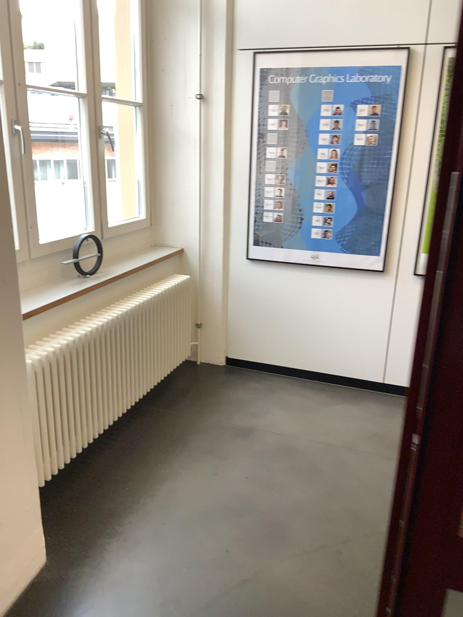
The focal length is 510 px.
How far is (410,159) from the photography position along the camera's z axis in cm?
304

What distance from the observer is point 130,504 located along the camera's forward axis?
2.36m

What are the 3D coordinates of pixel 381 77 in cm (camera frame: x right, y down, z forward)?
(87, -130, 297)

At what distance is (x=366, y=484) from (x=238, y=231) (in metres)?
1.82

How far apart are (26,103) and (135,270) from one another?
1487 millimetres

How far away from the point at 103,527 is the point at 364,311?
207 cm

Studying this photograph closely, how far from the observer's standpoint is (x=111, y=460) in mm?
2666

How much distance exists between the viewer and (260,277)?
3.58 metres

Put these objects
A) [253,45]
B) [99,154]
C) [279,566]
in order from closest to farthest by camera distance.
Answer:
[279,566], [99,154], [253,45]

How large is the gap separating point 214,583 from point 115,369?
1.21 meters

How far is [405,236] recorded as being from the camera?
317 cm

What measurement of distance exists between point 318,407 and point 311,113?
184 centimetres

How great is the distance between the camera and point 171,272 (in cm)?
343

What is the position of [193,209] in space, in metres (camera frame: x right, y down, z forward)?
(-0.26, -0.64, 3.59)

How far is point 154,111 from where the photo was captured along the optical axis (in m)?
3.47

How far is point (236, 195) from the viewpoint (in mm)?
3469

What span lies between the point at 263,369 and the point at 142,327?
3.70 feet

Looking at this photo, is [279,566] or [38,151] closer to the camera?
[279,566]

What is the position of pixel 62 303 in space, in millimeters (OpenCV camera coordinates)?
(-846, 10, 2596)

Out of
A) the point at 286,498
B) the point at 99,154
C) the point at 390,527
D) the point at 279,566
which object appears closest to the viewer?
the point at 390,527

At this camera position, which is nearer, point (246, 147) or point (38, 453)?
point (38, 453)

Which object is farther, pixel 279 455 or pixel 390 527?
pixel 279 455

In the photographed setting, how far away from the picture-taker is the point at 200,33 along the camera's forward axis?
10.6ft
